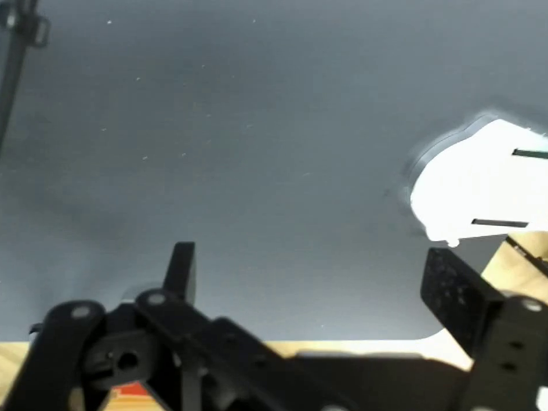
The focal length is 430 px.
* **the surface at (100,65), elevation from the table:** 0.0 centimetres
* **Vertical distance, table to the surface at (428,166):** 2.2 centimetres
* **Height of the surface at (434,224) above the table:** 3.5 centimetres
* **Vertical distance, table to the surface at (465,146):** 2.8 centimetres
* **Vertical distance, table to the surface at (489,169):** 3.6 centimetres
